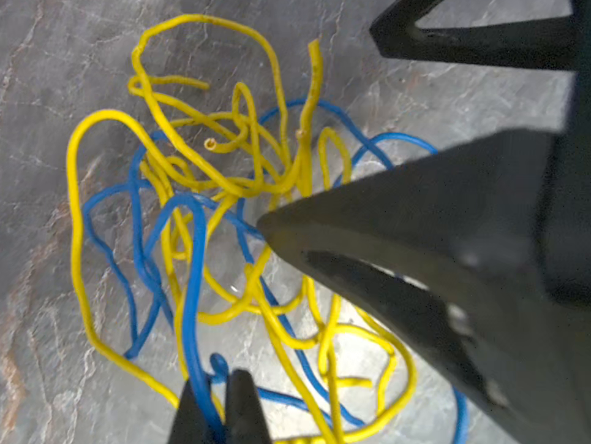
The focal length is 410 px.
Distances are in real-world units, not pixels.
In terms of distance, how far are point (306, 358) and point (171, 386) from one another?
0.200 feet

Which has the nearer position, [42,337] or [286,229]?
[286,229]

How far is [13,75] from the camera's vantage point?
15.8cm

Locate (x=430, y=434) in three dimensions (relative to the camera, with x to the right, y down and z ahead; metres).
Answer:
(0.055, 0.085, 0.211)

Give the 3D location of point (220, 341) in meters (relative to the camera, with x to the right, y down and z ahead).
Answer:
(-0.035, 0.049, 0.189)

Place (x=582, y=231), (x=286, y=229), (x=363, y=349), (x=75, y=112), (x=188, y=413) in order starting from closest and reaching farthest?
(x=582, y=231), (x=188, y=413), (x=286, y=229), (x=75, y=112), (x=363, y=349)

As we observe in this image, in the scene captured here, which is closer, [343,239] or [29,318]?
[343,239]

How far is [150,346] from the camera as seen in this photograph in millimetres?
184

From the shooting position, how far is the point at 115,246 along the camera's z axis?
0.18 m

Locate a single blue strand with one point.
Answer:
(193, 287)

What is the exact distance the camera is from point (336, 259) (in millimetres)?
116

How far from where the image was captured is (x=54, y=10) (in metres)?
0.16

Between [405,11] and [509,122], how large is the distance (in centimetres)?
7.8

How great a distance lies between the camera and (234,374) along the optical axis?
0.10 m

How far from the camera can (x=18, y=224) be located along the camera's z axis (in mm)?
167

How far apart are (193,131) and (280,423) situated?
127 mm

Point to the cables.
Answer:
(250,184)

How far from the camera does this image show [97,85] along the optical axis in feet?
0.55

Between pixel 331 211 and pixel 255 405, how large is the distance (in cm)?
3.9
